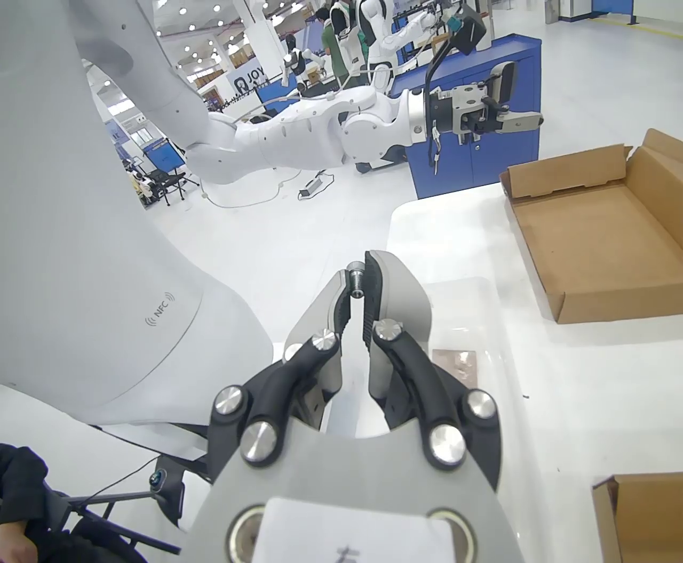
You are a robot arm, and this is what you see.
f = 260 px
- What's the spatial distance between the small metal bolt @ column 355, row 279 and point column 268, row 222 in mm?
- 2554 mm.
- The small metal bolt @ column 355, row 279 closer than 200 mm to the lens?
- Yes.
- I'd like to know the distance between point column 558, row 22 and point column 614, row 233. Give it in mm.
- 6590 mm.
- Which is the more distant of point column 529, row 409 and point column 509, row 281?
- Point column 509, row 281.
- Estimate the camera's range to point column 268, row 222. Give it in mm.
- 2498 mm.
